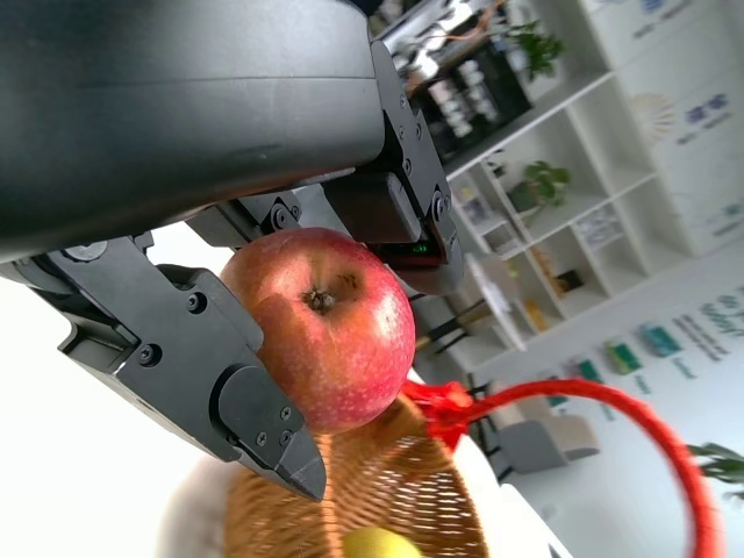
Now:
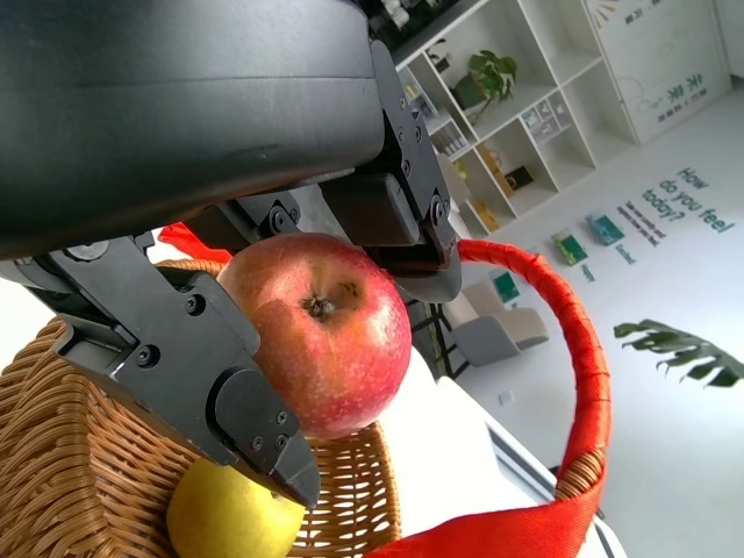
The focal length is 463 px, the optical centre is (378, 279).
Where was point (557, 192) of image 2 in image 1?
[609, 298]
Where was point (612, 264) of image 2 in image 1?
[669, 377]
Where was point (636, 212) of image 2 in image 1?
[694, 325]
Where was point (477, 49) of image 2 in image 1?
[532, 160]
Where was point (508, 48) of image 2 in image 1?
[563, 161]
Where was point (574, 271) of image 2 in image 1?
[628, 381]
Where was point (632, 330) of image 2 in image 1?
[696, 453]
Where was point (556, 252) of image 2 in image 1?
[607, 360]
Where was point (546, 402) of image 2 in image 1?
[597, 523]
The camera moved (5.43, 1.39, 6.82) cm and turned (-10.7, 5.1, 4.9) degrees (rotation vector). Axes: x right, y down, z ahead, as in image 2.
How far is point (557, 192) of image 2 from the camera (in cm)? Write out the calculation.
Same point in image 1: (609, 298)
Lens distortion: small
With the camera's turn undone = (609, 298) rotated by (10.7, -5.1, -4.9) degrees = (559, 194)
Parallax in x = 559 - 557 = 2 px, too small to triangulate
Depth by eye ≈ 368.6 cm
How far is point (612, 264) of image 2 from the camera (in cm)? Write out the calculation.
Same point in image 1: (669, 377)
Lens distortion: small
With the camera's turn undone = (669, 377) rotated by (10.7, -5.1, -4.9) degrees = (613, 265)
Parallax in x = 613 - 612 = 1 px, too small to triangulate
Depth by eye ≈ 299.2 cm
